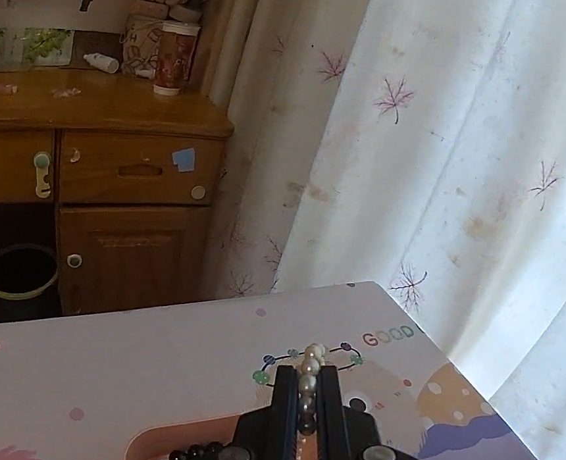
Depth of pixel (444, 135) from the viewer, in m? 0.502m
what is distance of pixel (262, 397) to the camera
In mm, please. 355mm
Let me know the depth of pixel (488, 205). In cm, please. 40.2cm
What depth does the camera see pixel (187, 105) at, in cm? 87.5cm
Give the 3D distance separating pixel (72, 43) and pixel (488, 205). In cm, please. 117.3cm
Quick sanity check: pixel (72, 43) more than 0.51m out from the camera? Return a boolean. true
